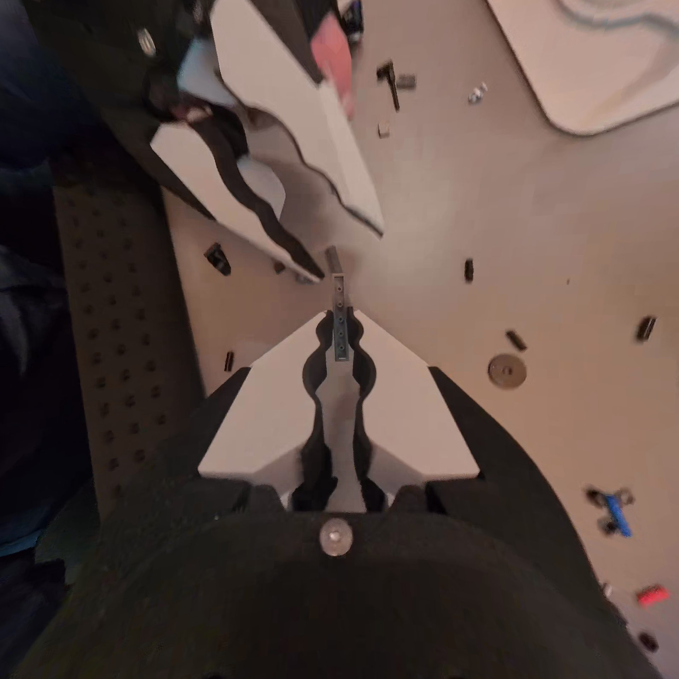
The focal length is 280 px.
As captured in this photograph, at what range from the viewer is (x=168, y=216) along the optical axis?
266 millimetres

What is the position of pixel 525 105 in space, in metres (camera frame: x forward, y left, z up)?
(0.223, -0.146, 0.183)

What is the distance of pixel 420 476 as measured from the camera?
0.063 m

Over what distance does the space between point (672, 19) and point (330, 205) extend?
27.4cm

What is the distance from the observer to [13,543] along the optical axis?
0.336 meters

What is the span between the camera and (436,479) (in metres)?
0.063

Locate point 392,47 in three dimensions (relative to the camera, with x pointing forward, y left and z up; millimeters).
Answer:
(250, -46, 255)

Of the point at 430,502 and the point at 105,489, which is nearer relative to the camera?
the point at 430,502

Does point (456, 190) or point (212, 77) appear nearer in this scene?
point (212, 77)

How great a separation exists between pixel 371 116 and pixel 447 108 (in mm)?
62

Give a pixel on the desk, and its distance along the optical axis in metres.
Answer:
(477, 220), 0.218 metres

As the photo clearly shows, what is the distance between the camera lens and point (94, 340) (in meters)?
0.237

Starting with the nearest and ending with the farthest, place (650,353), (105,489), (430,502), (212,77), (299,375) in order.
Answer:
(430,502) < (299,375) < (212,77) < (650,353) < (105,489)

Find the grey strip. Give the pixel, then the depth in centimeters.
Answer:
(340, 327), 15.1 centimeters

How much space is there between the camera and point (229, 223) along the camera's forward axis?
0.498ft

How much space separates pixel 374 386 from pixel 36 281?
37.8 cm

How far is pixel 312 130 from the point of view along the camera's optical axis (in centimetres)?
11.8

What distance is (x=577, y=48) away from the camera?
218 mm

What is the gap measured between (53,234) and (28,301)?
117 millimetres
